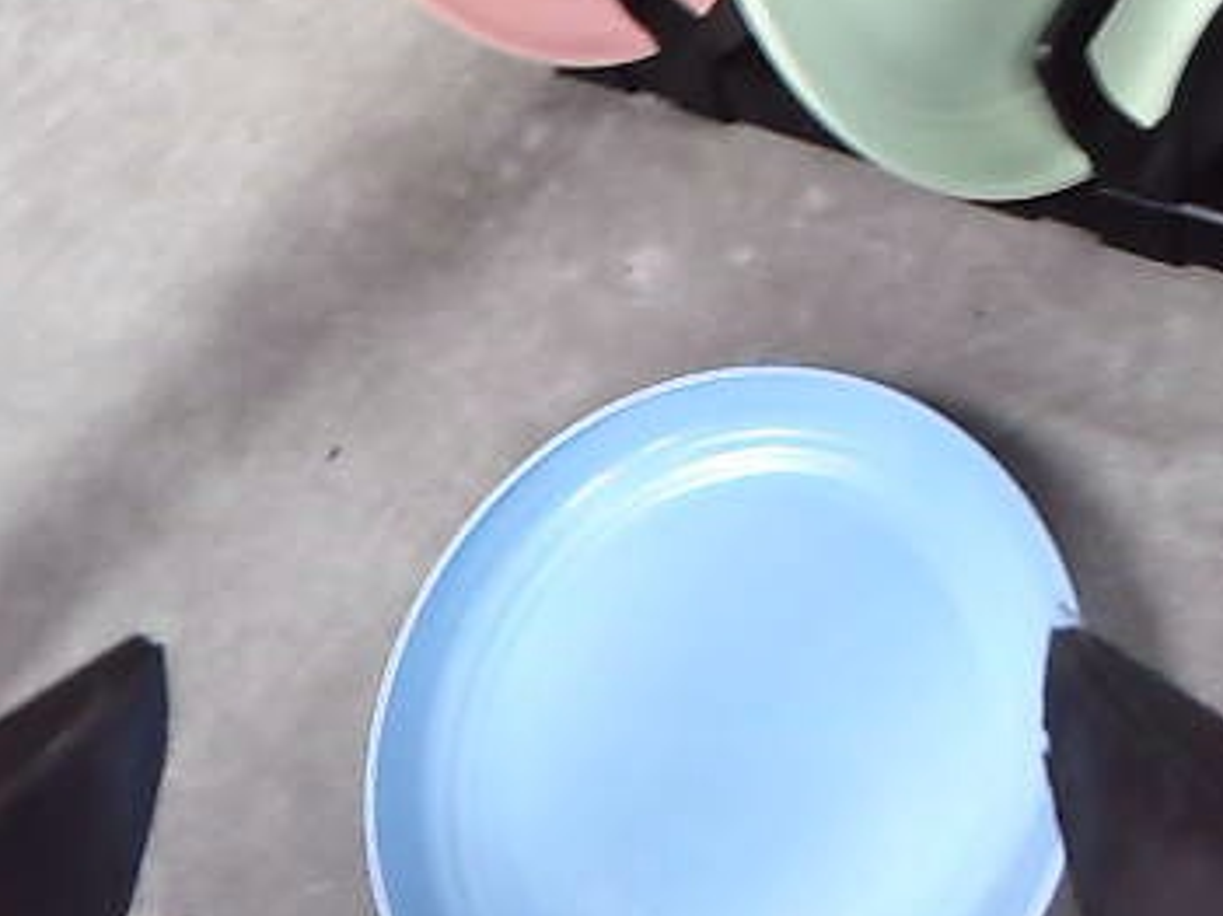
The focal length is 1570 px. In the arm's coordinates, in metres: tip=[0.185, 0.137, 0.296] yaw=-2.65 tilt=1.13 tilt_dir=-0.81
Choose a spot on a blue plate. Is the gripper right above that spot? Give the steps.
Blue plate: at (714, 753)
Where the gripper would land: below the image
Error right in the image ≈ -0.109 m
Error up in the image ≈ 0.118 m
Image right, in the arm's axes = (cos(yaw), sin(yaw)) = (cos(-2.65), sin(-2.65)) = (-0.882, -0.472)
Image up, in the arm's axes = (-sin(yaw), cos(yaw)) = (0.472, -0.882)
Move = error right * image right + error up * image up = -0.109 * (-0.882, -0.472) + 0.118 * (0.472, -0.882) = (0.152, -0.053) m
Goal = tip + move = (0.185, 0.137) + (0.152, -0.053) = (0.337, 0.084) m
Distance to move = sqrt(0.152^2 + (-0.053)^2) = 0.161 m
Lined up (within 0.02 m)? 0.161 >= 0.02, so no
